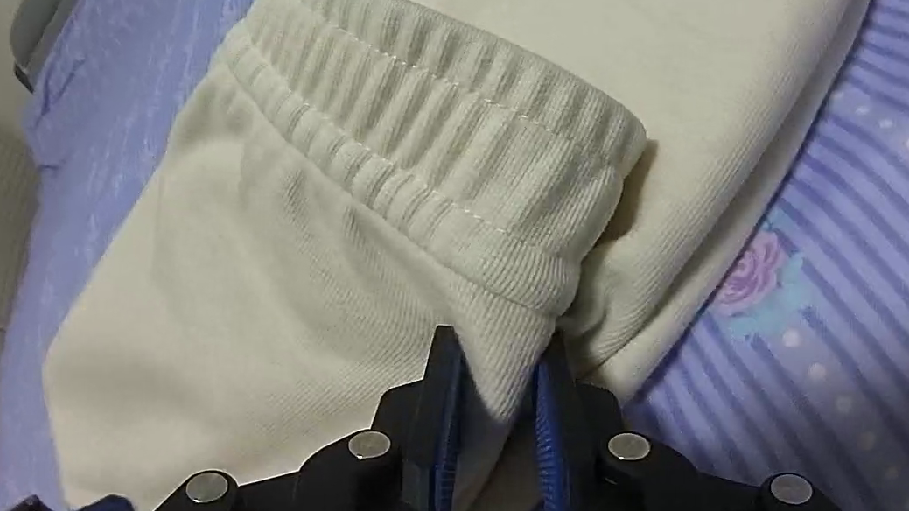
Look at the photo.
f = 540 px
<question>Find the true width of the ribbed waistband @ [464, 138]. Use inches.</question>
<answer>around 2 inches</answer>
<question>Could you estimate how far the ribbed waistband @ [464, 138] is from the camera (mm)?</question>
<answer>around 116 millimetres</answer>
